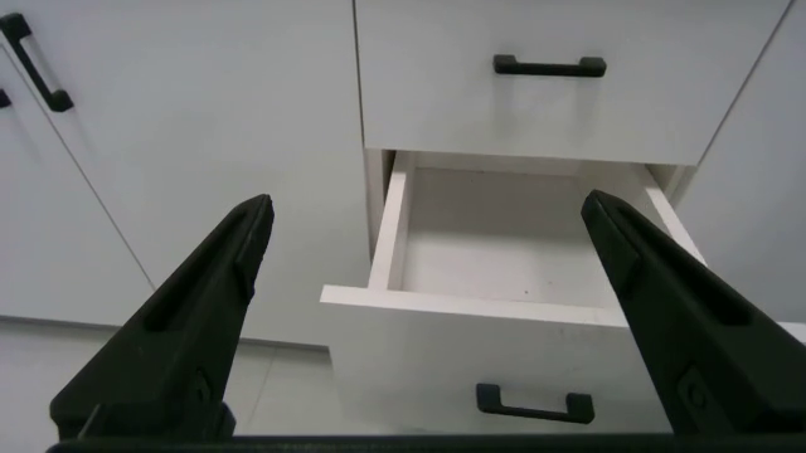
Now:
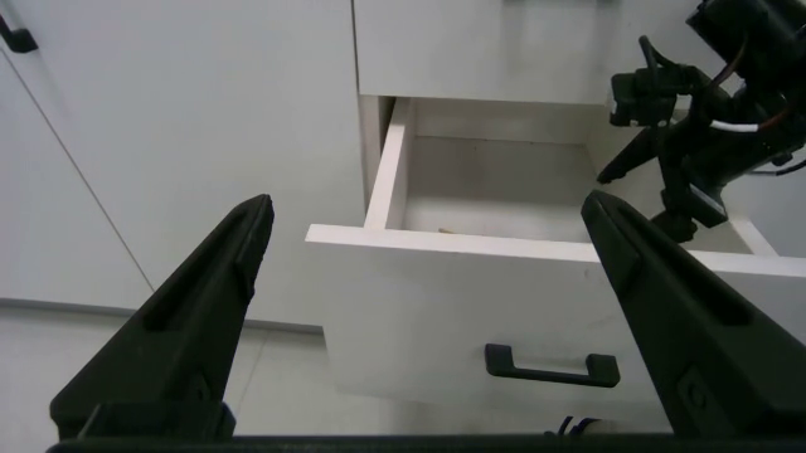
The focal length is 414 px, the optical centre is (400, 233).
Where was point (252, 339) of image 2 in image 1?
[260, 356]
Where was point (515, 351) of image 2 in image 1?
[503, 390]
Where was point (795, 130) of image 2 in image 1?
moved
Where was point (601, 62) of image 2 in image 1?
[583, 125]
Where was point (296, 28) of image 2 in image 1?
[308, 93]
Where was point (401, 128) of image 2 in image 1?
[402, 176]
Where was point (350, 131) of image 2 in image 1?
[356, 179]
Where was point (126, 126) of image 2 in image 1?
[151, 172]
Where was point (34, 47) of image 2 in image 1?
[70, 105]
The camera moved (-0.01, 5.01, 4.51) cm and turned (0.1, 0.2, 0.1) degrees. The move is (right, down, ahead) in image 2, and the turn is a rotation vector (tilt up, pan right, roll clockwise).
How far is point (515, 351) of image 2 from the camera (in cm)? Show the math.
Match in image 1: (503, 390)
Lens distortion: small
Without the rotation = (503, 390) rotated by (-0.1, -0.2, -0.1) degrees = (502, 391)
Parallax in y = 391 − 351 = 40 px
Pixels from centre = 391 − 233 = 158 px
Depth = (focal length × move down − pixels from centre × move ahead) / parallax = (414 × 5.01 − 158 × 4.51) / 40 = (2074.14 − 712.58) / 40 = 1361.56 / 40 = 34.0 cm
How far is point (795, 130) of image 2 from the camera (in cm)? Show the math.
Match in image 1: it moved, so can't triangulate
Depth ≈ 28.1 cm
